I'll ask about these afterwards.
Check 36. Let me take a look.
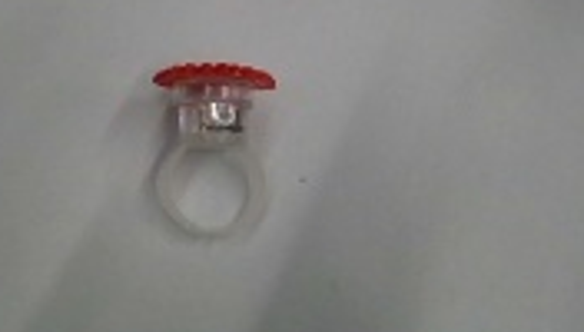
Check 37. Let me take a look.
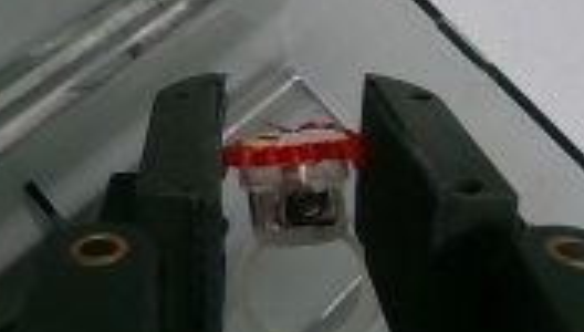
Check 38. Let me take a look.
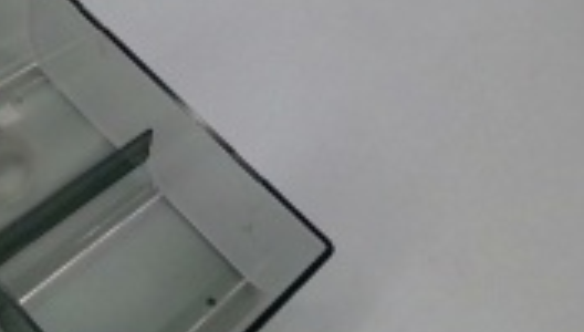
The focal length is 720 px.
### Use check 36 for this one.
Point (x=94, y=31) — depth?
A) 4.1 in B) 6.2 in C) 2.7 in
B

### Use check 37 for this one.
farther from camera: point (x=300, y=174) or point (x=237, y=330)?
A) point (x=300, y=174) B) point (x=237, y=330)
B

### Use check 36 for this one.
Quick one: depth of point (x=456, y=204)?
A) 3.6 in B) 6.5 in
B

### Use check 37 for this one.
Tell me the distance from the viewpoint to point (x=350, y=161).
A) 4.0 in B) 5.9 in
A

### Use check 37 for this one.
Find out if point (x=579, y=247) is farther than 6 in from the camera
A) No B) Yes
A

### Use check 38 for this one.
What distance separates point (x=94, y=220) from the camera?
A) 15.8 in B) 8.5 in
B

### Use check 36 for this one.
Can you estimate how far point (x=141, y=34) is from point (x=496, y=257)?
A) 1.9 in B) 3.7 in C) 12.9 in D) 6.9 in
B

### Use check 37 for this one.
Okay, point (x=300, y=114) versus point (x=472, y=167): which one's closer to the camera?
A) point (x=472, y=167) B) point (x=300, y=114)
A

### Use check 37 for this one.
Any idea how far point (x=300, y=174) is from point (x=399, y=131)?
0.6 in

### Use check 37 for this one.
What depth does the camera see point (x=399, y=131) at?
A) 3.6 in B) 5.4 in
A

